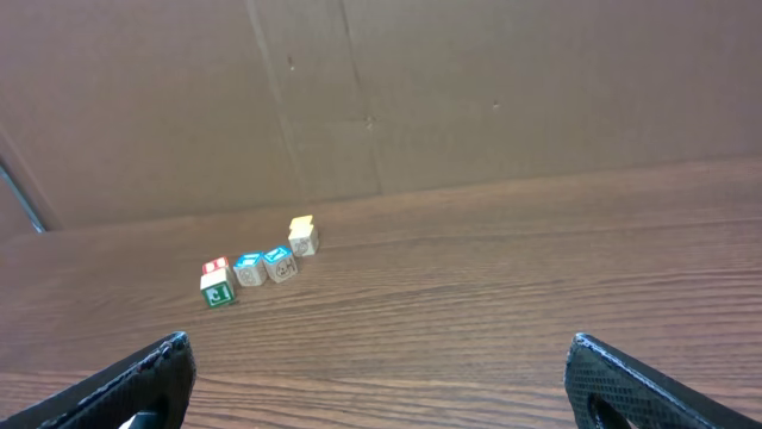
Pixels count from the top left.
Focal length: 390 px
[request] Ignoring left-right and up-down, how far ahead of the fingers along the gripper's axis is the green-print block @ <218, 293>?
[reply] 29.8 cm
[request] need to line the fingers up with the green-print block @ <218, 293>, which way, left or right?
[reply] Left
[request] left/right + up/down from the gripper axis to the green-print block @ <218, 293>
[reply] Left 18.9 cm and down 20.2 cm
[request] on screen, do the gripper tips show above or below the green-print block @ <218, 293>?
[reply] Below
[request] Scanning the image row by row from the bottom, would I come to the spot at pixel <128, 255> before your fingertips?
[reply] No
